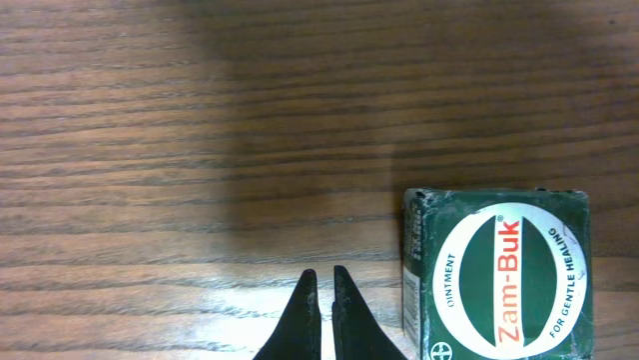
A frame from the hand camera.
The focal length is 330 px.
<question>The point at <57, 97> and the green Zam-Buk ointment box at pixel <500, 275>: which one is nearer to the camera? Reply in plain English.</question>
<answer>The green Zam-Buk ointment box at pixel <500, 275> is closer.</answer>
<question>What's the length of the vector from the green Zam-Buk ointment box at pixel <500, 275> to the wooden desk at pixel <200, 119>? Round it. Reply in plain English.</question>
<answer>Estimated: 13 cm.</answer>
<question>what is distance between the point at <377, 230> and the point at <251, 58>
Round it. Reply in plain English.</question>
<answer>Close to 9 cm.</answer>
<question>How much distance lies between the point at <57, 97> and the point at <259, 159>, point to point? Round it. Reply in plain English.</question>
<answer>My estimate is 9 cm.</answer>
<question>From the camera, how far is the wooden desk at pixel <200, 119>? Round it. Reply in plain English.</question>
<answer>13 cm from the camera.</answer>
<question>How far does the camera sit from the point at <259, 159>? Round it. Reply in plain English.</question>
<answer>It's 13 cm away.</answer>
